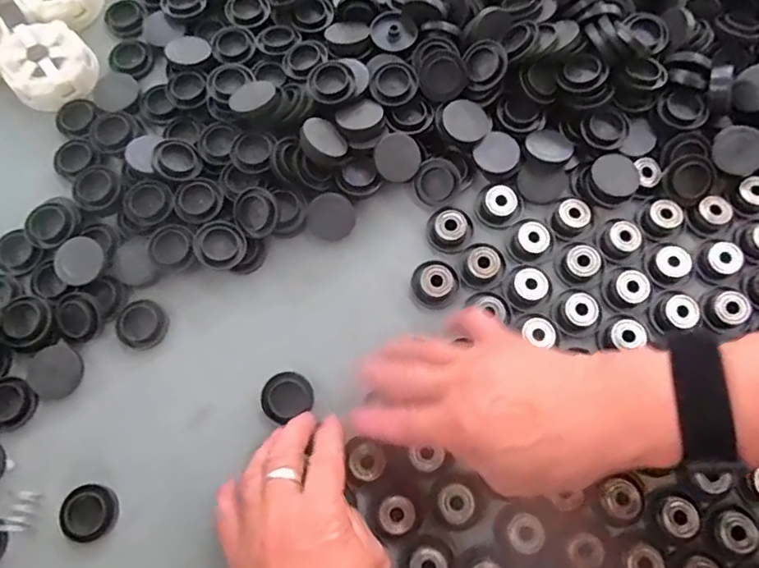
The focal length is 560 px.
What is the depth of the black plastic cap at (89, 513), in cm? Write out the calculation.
Opposite edges: (59, 513), (119, 513)
Actual size: about 3.6 cm
Size in pixels = 119 - 59 = 60 px
Depth = focal length * actual size / size in pixels = 560 * 3.6 / 60 = 33.6 cm
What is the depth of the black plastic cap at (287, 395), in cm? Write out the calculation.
Opposite edges: (261, 408), (310, 383)
Actual size: about 3.5 cm
Size in pixels = sqrt((310 - 261)^2 + (408 - 383)^2) = 55 px
Depth = focal length * actual size / size in pixels = 560 * 3.5 / 55 = 35.6 cm
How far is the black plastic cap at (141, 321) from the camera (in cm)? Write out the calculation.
Opposite edges: (115, 325), (168, 324)
Actual size: about 3.5 cm
Size in pixels = sqrt((168 - 115)^2 + (325 - 324)^2) = 53 px
Depth = focal length * actual size / size in pixels = 560 * 3.5 / 53 = 37.0 cm
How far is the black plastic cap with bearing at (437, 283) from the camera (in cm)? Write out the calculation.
Opposite edges: (410, 282), (458, 282)
Actual size: about 3.2 cm
Size in pixels = 458 - 410 = 48 px
Depth = focal length * actual size / size in pixels = 560 * 3.2 / 48 = 37.3 cm
